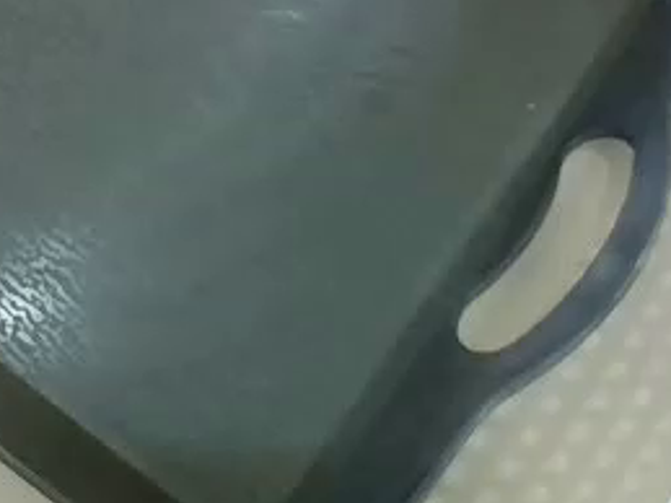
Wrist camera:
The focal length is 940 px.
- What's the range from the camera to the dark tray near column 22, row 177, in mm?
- about 254mm
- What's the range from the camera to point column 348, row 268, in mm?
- about 272mm
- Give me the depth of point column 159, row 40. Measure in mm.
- about 271mm
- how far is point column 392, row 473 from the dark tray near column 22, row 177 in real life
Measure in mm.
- about 131mm
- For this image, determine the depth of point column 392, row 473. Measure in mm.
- about 250mm
